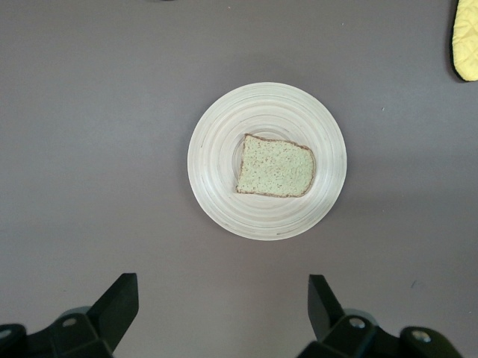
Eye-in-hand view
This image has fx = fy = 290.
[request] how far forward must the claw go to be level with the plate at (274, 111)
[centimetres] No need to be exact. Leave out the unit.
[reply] 41
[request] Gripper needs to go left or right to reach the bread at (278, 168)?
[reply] right
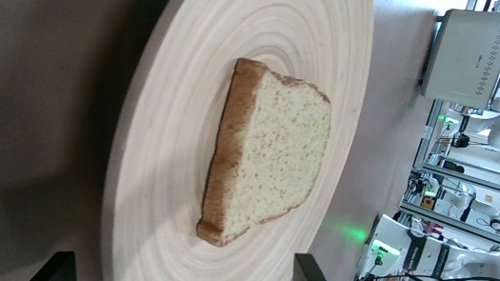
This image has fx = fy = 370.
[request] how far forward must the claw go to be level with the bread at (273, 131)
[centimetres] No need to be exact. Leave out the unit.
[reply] 9
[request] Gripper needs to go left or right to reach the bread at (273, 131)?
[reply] right
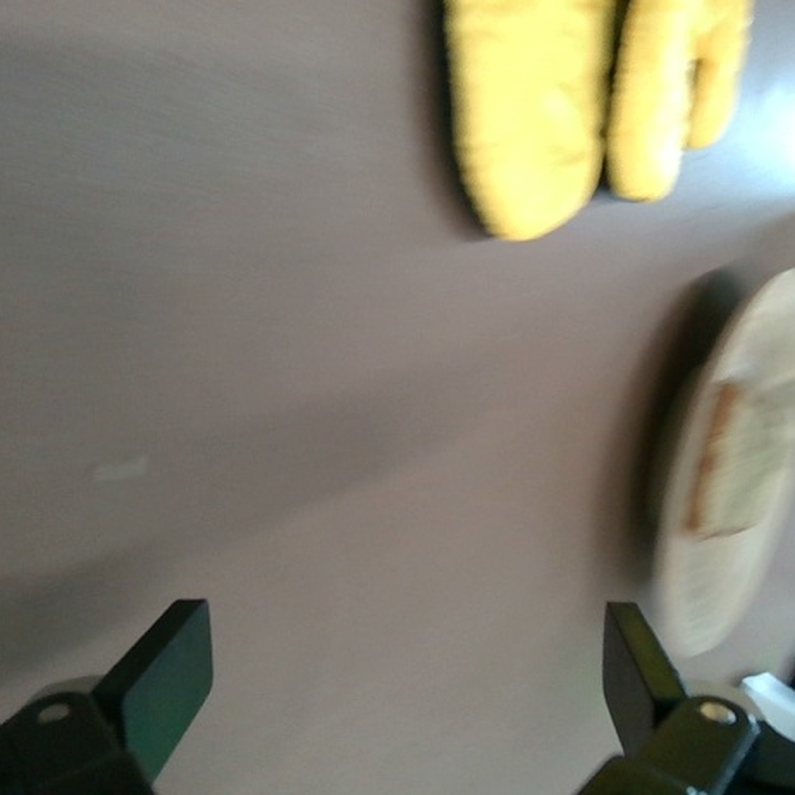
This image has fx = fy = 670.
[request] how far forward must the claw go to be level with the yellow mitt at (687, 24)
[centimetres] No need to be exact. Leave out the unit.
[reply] 14
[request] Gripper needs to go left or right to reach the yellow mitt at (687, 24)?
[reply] right
